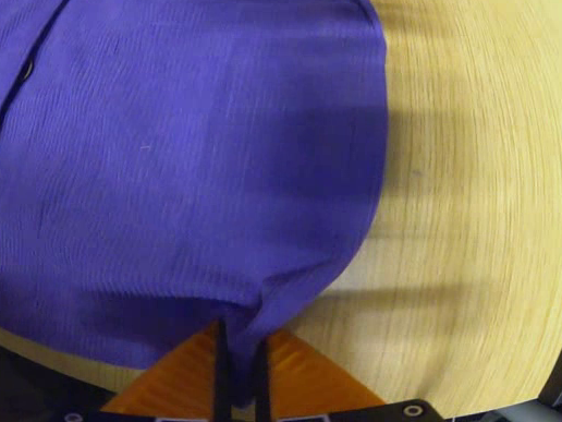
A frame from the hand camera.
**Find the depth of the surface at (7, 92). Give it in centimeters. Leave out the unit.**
13.4

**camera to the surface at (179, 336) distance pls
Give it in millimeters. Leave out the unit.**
136

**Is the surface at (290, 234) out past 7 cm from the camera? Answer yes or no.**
yes

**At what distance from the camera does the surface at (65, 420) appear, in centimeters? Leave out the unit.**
6.3

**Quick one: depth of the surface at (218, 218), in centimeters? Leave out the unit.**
13.8

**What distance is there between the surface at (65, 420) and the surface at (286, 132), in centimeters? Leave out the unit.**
13.9

